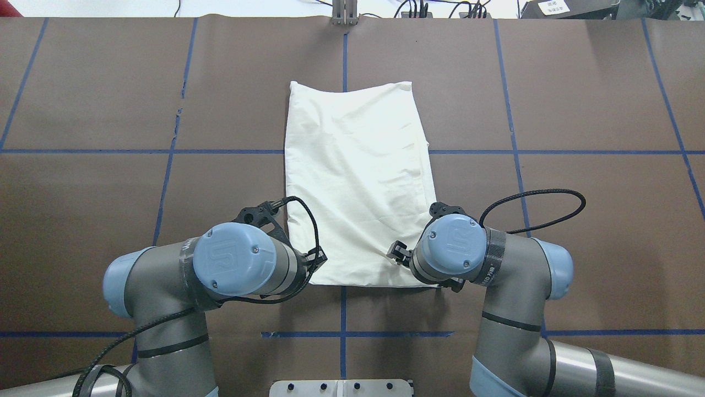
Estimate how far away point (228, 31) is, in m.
1.024
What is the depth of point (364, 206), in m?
0.847
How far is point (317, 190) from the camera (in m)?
0.853
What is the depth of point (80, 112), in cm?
92.9
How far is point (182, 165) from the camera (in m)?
0.886
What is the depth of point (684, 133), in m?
0.928
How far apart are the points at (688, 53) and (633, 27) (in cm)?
15.6
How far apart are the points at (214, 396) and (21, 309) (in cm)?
59.4
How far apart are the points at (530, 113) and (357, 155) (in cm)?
43.8
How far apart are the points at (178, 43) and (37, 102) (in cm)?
36.2
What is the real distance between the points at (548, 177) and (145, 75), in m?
1.011
